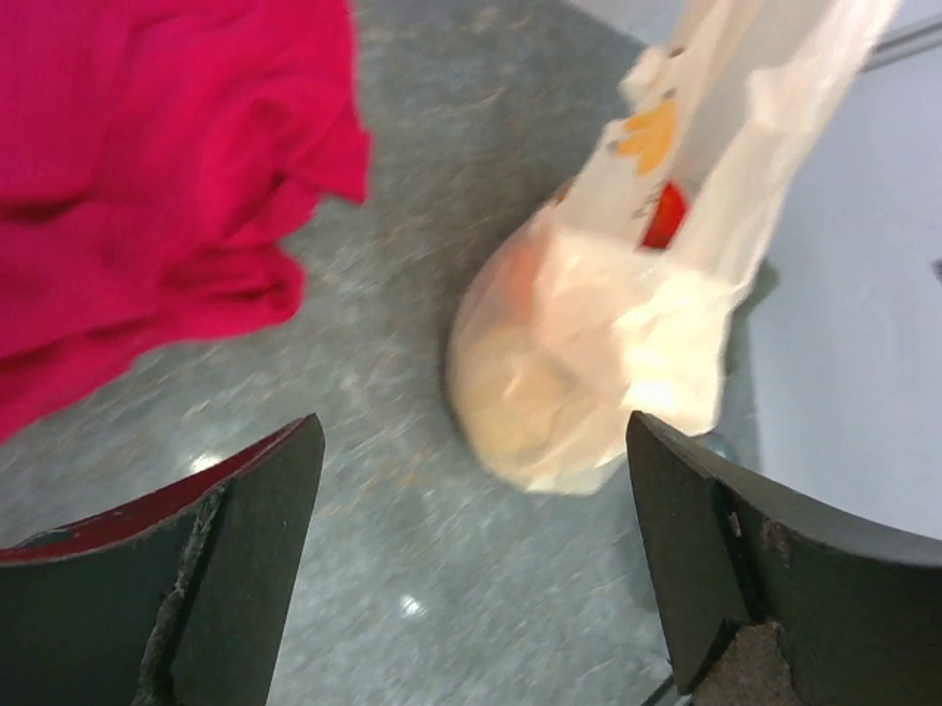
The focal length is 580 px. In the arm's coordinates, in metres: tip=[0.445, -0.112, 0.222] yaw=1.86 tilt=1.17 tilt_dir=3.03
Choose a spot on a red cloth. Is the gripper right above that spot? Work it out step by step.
Red cloth: at (178, 133)
Where the gripper would land: (205, 430)
Offset right in the image ≈ -0.032 m
Offset up in the image ≈ 0.143 m
Image right, in the arm's axes = (cos(yaw), sin(yaw)) = (cos(1.86), sin(1.86)) = (-0.285, 0.958)
Image up, in the arm's axes = (-sin(yaw), cos(yaw)) = (-0.958, -0.285)
Move = offset right × image right + offset up × image up = -0.032 × (-0.285, 0.958) + 0.143 × (-0.958, -0.285) = (-0.128, -0.071) m
New position = tip + move = (0.445, -0.112) + (-0.128, -0.071) = (0.317, -0.183) m
Length of the move = √((-0.128)² + (-0.071)²) = 0.146 m
Lined up (within 0.02 m)? 0.146 ≥ 0.02, so no
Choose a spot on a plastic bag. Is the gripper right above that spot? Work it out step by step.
Plastic bag: at (583, 327)
Where the gripper would land: (205, 430)
Offset right in the image ≈ 0.078 m
Offset up in the image ≈ 0.039 m
Image right, in the arm's axes = (cos(yaw), sin(yaw)) = (cos(1.86), sin(1.86)) = (-0.285, 0.958)
Image up, in the arm's axes = (-sin(yaw), cos(yaw)) = (-0.958, -0.285)
Move = offset right × image right + offset up × image up = 0.078 × (-0.285, 0.958) + 0.039 × (-0.958, -0.285) = (-0.060, 0.064) m
New position = tip + move = (0.445, -0.112) + (-0.060, 0.064) = (0.385, -0.048) m
Length of the move = √((-0.060)² + 0.064²) = 0.088 m
Lined up (within 0.02 m)? 0.088 ≥ 0.02, so no
